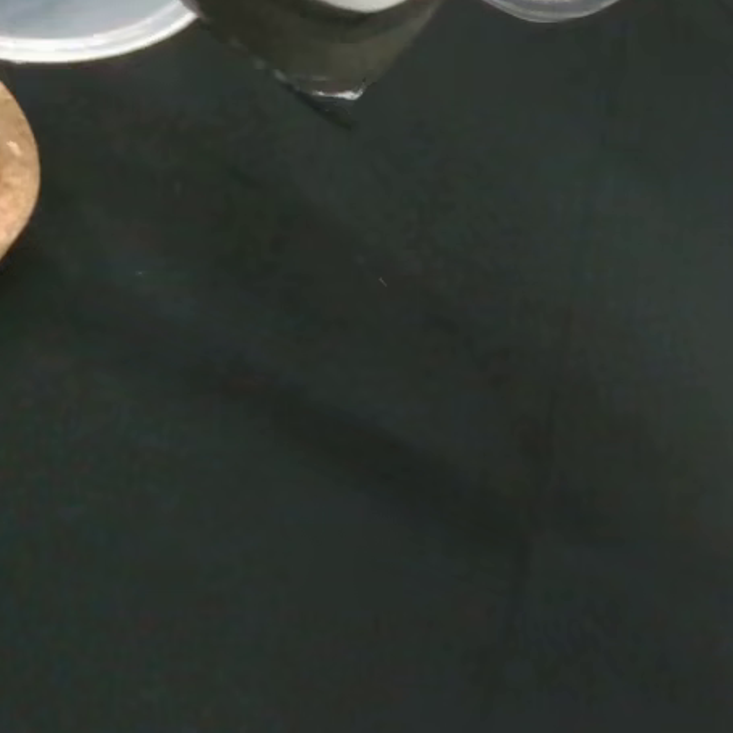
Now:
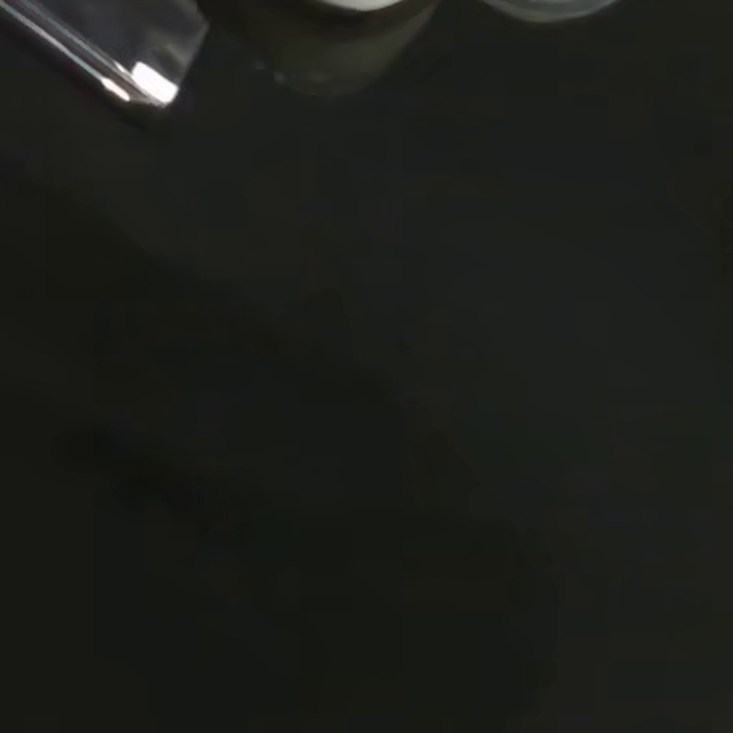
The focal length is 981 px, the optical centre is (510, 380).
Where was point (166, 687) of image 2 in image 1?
[381, 658]
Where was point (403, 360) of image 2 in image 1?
[578, 347]
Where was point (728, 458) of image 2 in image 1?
out of view
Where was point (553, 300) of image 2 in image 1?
[715, 292]
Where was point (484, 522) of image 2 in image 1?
[664, 511]
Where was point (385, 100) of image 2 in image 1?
[548, 96]
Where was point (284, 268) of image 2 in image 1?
[465, 255]
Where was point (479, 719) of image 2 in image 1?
[673, 711]
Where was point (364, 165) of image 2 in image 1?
[533, 157]
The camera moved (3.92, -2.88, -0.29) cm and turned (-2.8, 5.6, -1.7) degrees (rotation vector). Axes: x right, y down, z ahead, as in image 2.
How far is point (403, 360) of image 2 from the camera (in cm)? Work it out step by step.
In image 1: (578, 347)
Lens distortion: small
Without the rotation = (578, 347) rotated by (2.8, -5.6, 1.7) degrees = (484, 300)
Disparity in x = 484 - 403 = 81 px
Pixels from centre = 484 - 510 = -26 px
Depth = (focal length × move right - pixels from centre × move ahead) / disparity = (981 × 3.92 - (-26) × (-0.29)) / 81 = (3845.52 - 7.54) / 81 = 3837.98 / 81 = 47.4 cm
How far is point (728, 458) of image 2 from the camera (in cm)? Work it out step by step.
In image 1: out of view, so can't triangulate
Depth ≈ 68.5 cm
